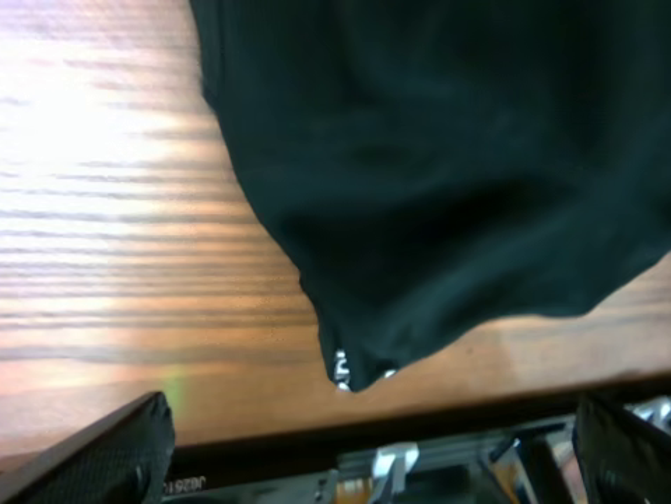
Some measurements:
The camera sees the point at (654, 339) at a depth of 26.8cm.
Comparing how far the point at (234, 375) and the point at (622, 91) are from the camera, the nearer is the point at (622, 91).
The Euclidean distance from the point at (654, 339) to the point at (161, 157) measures 29.7cm.
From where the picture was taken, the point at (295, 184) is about 13.4cm away.
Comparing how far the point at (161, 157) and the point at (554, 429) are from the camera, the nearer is the point at (161, 157).
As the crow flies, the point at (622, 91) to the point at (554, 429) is 25.7cm.
